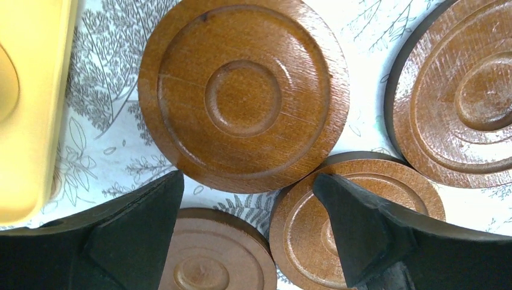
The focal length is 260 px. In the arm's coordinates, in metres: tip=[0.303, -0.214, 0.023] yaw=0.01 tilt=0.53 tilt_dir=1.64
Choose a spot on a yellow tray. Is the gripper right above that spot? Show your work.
Yellow tray: at (27, 109)
Going straight down, the gripper lands at: (253, 180)
Error right in the picture ≈ -0.130 m
Error up in the picture ≈ 0.039 m
Picture right, in the arm's axes = (cos(yaw), sin(yaw)) = (cos(0.01), sin(0.01)) = (1.000, 0.010)
Picture up, in the arm's axes = (-sin(yaw), cos(yaw)) = (-0.010, 1.000)
Move = error right * picture right + error up * picture up = -0.130 * (1.000, 0.010) + 0.039 * (-0.010, 1.000) = (-0.130, 0.038) m
Target = tip + move = (0.303, -0.214) + (-0.130, 0.038) = (0.173, -0.176) m
Distance to move = sqrt((-0.130)^2 + 0.038^2) = 0.135 m
Lined up (within 0.02 m)? 0.135 >= 0.02, so no
